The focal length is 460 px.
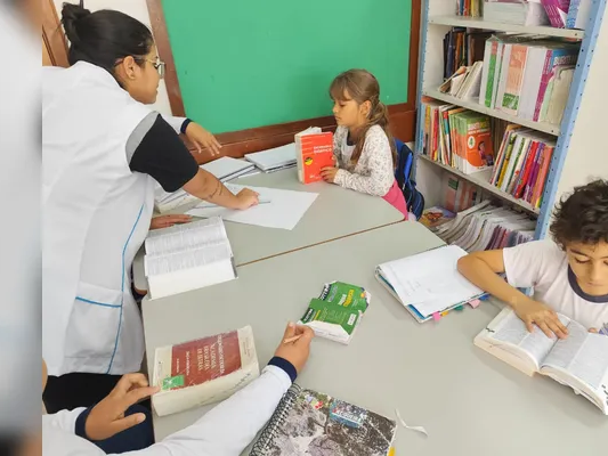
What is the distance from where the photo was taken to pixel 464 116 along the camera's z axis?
2089 millimetres

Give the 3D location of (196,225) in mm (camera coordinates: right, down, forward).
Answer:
(-313, -8, 1394)

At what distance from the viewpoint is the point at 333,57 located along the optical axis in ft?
6.72

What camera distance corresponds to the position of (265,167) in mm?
1865

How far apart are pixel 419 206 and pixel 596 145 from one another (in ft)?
2.45

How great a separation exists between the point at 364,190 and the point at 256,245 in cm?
50

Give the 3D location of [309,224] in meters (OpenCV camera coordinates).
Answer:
(0.02, -0.01, 1.44)

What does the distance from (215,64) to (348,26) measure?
0.60 meters

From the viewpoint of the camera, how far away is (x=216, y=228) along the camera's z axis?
135 cm

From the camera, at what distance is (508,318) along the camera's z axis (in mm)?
928

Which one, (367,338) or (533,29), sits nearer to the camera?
(367,338)

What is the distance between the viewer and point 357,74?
5.79ft

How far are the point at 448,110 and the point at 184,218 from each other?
1368 mm

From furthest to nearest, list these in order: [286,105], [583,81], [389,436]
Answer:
[286,105]
[583,81]
[389,436]

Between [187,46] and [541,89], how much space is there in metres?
1.33

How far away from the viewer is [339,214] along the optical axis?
58.7 inches

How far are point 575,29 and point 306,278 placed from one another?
119cm

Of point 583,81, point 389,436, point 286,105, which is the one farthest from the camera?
point 286,105

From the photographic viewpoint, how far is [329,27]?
1.97 m

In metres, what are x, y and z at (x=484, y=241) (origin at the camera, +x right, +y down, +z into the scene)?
(0.86, 0.06, 2.14)

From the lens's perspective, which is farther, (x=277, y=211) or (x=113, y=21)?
(x=277, y=211)
